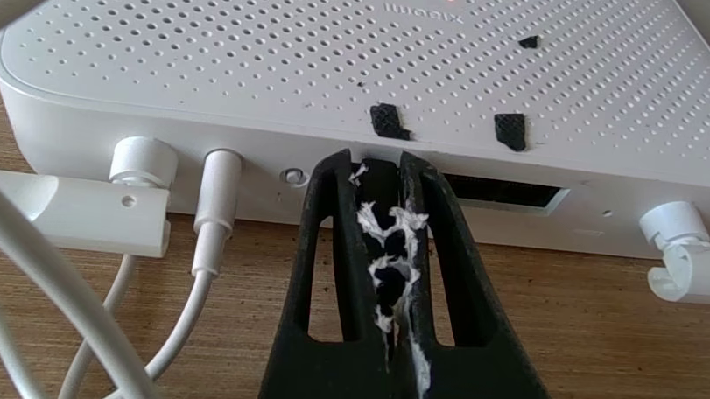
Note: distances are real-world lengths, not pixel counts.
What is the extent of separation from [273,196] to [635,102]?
102mm

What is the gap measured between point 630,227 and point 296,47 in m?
0.102

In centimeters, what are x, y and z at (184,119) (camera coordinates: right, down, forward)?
(-3.7, -1.7, 12.0)

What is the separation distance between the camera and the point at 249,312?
0.136 m

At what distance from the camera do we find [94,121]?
0.119 metres

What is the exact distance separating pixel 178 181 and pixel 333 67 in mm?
47

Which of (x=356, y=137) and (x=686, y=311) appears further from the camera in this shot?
(x=686, y=311)

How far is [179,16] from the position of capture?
13.9cm

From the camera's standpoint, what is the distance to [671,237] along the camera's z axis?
148 mm

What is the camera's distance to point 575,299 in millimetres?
160

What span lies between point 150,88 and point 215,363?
63 mm

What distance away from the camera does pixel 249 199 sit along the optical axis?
0.142m

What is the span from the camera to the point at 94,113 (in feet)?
0.385

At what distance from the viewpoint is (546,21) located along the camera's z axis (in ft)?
0.572

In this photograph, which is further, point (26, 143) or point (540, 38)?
point (540, 38)

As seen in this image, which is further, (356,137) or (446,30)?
(446,30)

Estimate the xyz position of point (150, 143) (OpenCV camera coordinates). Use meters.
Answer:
(-0.045, -0.012, 0.123)
